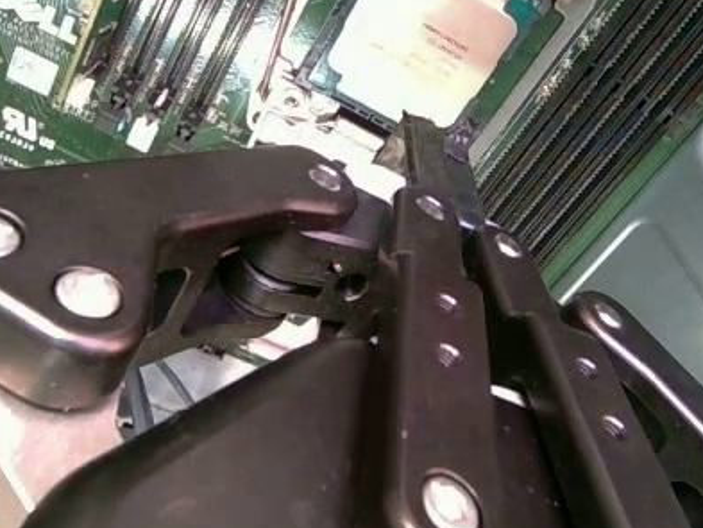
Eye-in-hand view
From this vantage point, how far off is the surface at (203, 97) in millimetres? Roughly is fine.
~211 mm
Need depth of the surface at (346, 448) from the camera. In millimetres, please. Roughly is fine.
~74 mm
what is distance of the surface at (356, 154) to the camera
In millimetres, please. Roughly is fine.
~214 mm
